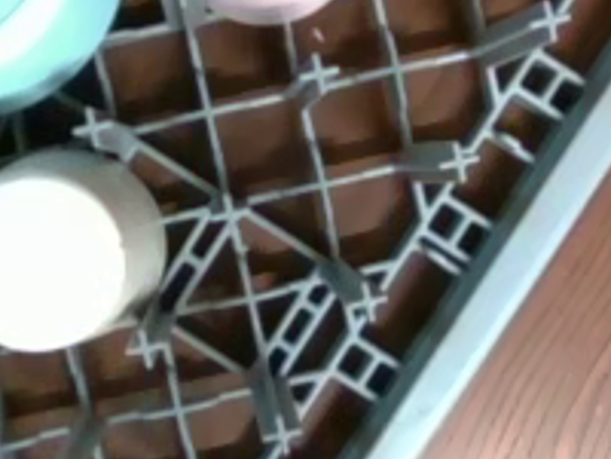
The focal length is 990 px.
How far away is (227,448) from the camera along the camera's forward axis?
413mm

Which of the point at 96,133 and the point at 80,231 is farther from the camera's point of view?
the point at 96,133

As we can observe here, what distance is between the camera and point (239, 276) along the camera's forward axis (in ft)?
1.330

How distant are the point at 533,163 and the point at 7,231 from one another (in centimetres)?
21.6

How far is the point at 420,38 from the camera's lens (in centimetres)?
41.4

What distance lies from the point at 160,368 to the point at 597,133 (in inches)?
7.82

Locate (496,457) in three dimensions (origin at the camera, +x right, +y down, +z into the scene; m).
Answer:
(0.080, 0.097, 0.434)

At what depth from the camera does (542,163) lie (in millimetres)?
411

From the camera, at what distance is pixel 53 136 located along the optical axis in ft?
1.309

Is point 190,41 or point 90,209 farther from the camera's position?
point 190,41

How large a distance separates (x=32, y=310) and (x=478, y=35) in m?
0.213

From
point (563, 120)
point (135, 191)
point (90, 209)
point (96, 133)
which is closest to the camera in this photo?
point (90, 209)

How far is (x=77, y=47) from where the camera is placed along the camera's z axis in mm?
349

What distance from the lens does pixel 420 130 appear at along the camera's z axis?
16.40 inches

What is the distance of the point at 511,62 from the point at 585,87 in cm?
3.0

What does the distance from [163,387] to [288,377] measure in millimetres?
52

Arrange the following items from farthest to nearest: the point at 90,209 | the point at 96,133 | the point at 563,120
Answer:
the point at 563,120, the point at 96,133, the point at 90,209

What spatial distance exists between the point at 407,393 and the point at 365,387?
18mm

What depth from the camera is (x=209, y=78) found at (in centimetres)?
40.6

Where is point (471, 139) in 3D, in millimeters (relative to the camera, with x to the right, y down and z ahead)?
(65, -36, 406)

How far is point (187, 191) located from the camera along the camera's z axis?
1.324 ft

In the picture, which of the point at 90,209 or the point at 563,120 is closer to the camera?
the point at 90,209

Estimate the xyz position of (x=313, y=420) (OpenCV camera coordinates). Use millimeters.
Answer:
(2, 79, 416)
